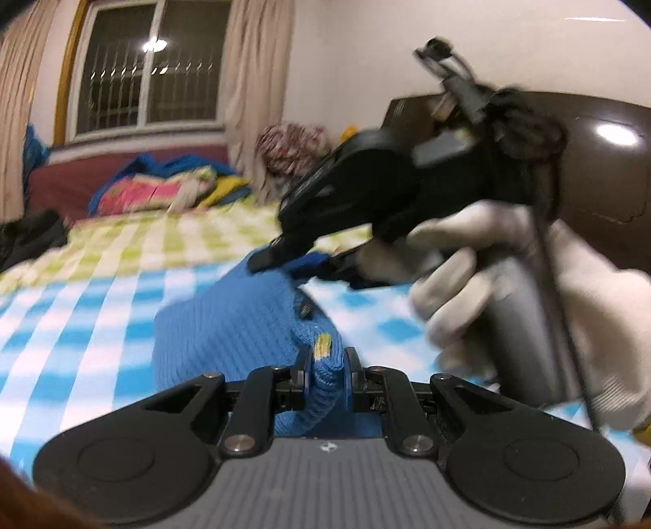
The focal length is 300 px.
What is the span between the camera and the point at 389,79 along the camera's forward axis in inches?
58.60

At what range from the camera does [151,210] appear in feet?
4.684

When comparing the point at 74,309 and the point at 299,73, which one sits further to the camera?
the point at 299,73

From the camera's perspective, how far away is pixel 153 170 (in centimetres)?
157.5

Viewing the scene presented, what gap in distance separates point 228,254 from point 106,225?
66.6cm

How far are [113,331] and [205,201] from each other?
4.773 ft

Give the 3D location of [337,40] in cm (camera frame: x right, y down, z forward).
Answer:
(7.0, -187.2, 178.8)

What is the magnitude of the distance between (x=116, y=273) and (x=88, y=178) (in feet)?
5.444

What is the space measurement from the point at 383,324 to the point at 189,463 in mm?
386

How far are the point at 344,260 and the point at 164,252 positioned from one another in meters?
0.576

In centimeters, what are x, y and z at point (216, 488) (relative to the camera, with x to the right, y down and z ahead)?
(-2.1, 3.9, 4.5)

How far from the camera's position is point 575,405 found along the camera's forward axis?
0.257m

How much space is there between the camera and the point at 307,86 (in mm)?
2110

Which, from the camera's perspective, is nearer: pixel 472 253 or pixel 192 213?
pixel 472 253

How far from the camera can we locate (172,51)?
5.367 feet

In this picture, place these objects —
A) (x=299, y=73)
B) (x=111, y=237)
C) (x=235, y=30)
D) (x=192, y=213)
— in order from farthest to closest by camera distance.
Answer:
1. (x=299, y=73)
2. (x=235, y=30)
3. (x=192, y=213)
4. (x=111, y=237)

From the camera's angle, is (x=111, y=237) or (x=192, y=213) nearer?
(x=111, y=237)

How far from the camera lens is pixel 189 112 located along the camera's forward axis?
6.338ft

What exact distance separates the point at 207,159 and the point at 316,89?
1084 mm

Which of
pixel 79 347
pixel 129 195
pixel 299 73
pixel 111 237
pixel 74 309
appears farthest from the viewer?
pixel 299 73

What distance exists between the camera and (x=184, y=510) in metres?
0.037

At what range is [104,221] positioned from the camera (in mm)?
952

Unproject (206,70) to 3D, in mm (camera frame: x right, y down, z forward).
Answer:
(-978, -1704, 1847)
